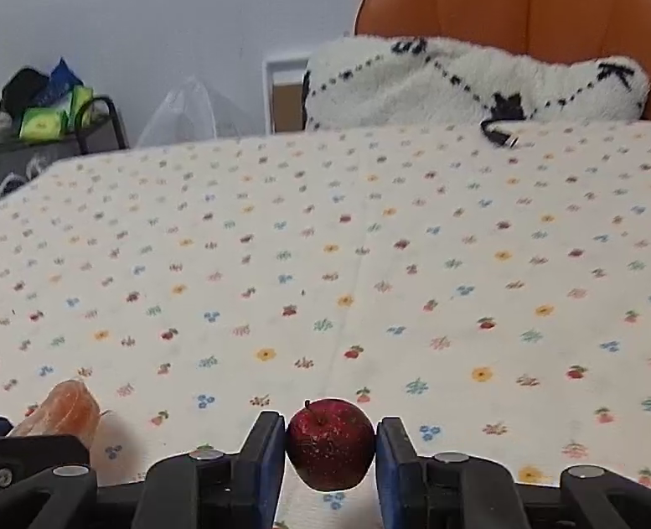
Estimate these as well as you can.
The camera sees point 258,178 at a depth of 419mm.
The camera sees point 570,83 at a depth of 699mm.
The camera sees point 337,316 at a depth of 273mm.
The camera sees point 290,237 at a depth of 342mm.
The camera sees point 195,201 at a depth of 404mm.
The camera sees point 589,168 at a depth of 364mm.
